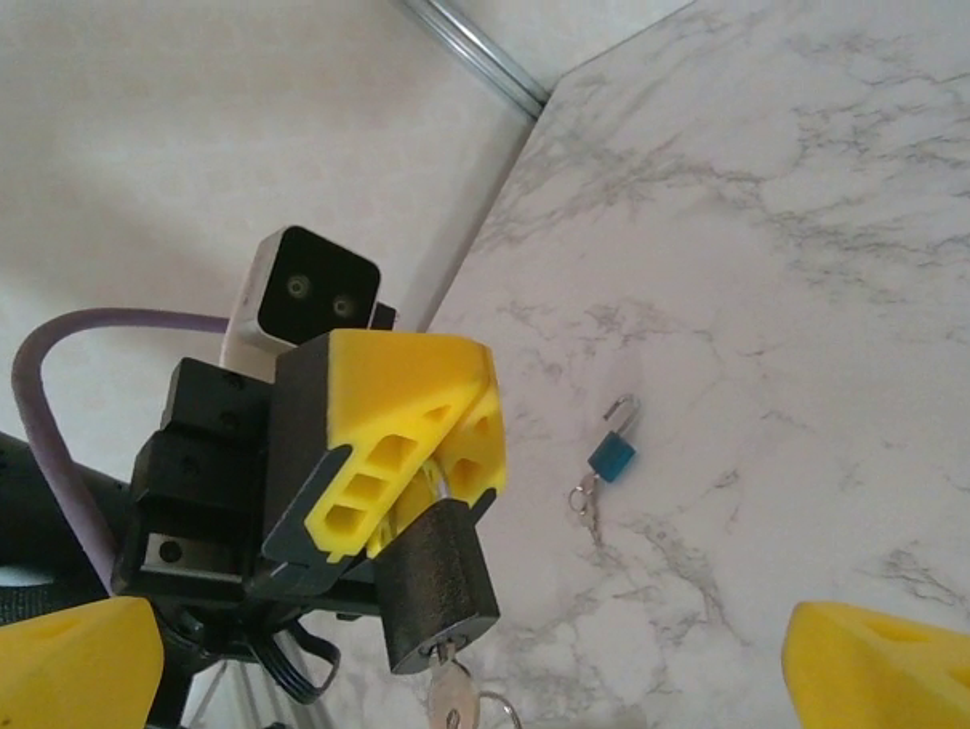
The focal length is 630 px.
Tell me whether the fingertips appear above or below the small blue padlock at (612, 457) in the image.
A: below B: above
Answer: A
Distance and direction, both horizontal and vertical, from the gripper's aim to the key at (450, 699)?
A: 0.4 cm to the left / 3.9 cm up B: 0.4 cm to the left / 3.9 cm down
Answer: B
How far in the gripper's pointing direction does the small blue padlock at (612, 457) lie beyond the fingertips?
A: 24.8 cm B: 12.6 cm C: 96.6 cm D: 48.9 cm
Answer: A
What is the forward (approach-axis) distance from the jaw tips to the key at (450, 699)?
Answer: 2.0 cm.
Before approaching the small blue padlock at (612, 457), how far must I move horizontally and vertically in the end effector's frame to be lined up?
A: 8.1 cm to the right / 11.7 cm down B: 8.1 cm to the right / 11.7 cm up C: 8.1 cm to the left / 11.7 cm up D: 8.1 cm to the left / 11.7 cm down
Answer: A
